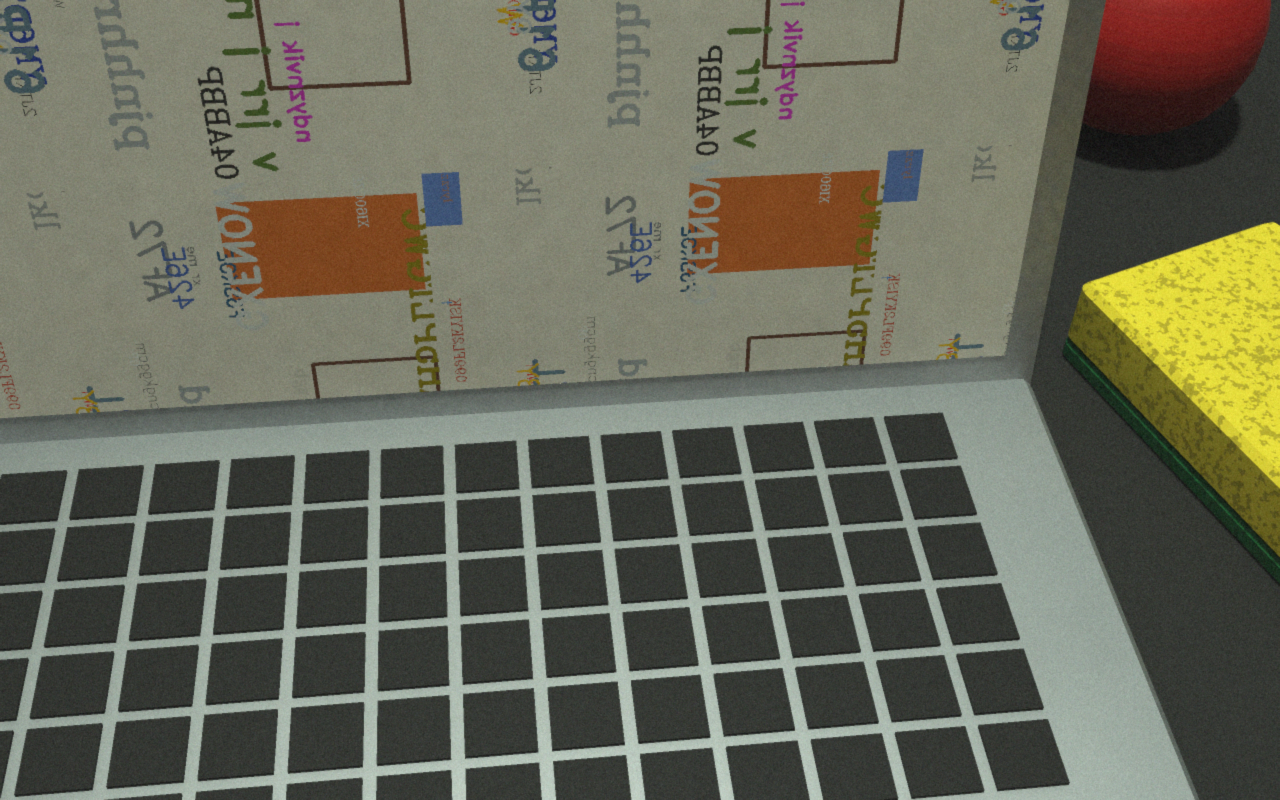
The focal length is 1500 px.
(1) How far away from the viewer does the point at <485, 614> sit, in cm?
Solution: That's 35cm.
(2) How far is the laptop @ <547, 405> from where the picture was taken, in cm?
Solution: 40cm from the camera.
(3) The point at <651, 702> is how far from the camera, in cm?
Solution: Approximately 34cm.
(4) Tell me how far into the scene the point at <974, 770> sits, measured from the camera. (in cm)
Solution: The camera is 33cm from the point at <974, 770>.
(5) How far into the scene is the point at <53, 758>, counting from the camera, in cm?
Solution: Estimated at 32cm.
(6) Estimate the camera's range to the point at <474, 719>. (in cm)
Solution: The camera is 33cm from the point at <474, 719>.
